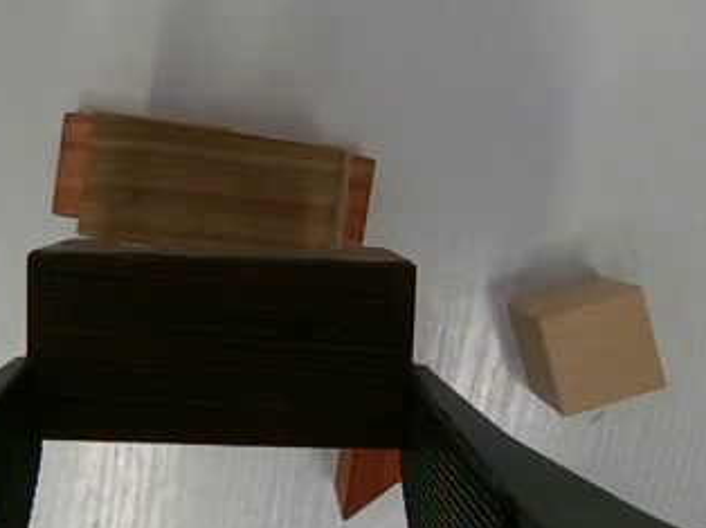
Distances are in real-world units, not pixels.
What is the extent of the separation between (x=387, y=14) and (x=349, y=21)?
0.011m

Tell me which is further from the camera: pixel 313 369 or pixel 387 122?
pixel 387 122

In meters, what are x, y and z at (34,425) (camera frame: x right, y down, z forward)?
(-0.049, 0.025, 0.132)

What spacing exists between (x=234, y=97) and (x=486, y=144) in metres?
0.076

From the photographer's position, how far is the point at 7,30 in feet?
0.819

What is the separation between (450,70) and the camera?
265 millimetres

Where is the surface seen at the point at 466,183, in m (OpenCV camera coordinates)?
(0.033, -0.024, 0.269)

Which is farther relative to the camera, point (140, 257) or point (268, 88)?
point (268, 88)

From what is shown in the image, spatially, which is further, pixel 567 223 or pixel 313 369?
pixel 567 223

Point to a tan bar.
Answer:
(214,183)

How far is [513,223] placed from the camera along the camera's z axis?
0.272 m

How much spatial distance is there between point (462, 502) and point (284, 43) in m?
0.184

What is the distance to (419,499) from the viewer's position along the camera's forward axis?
130 mm

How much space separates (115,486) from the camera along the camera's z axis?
0.266 m

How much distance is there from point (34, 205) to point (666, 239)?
19.1 cm

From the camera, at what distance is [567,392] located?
0.248 meters

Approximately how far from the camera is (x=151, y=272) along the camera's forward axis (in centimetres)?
12.8

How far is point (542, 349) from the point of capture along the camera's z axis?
0.818 feet

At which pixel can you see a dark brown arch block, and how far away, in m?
(221, 340), 0.130 m
